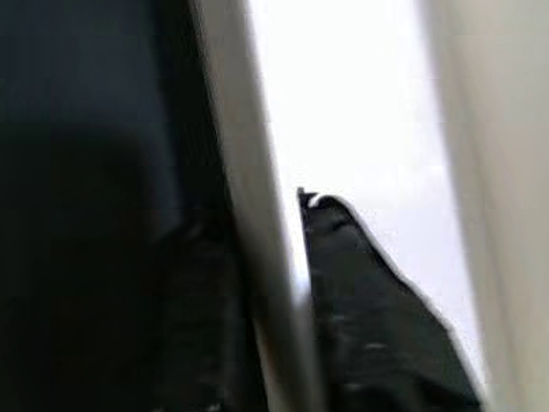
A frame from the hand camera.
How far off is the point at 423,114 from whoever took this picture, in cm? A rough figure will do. Around 14 centimetres.
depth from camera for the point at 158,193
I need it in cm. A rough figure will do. Around 11 centimetres.
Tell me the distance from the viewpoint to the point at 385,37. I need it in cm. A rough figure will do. Around 14 centimetres.
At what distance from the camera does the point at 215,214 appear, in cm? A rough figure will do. Around 8 centimetres.
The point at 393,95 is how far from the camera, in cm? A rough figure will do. Around 14 centimetres.
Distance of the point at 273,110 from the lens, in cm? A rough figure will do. Around 7 centimetres.
